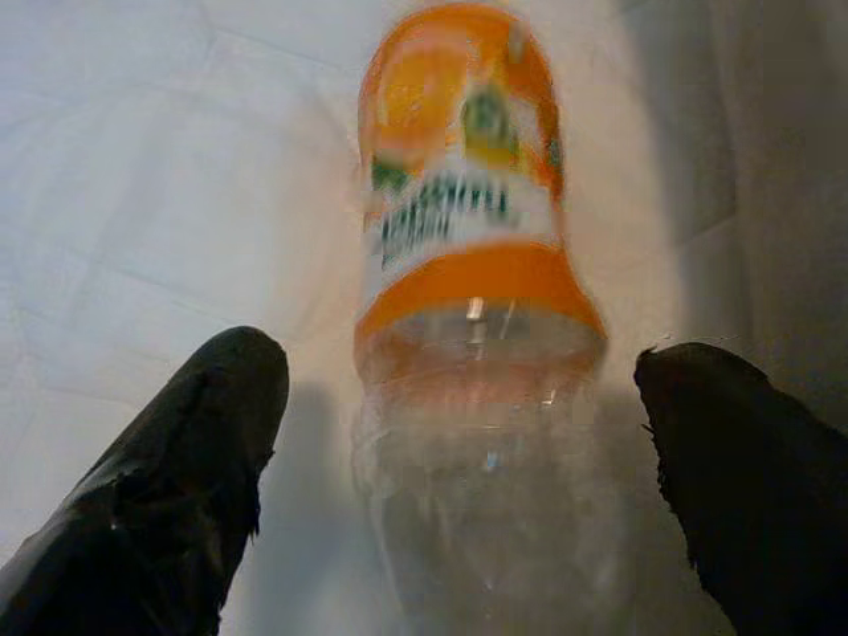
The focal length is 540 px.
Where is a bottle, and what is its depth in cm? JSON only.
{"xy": [478, 350], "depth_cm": 10.6}
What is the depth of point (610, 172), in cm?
16.8
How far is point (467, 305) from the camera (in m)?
0.101
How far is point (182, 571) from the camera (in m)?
0.062
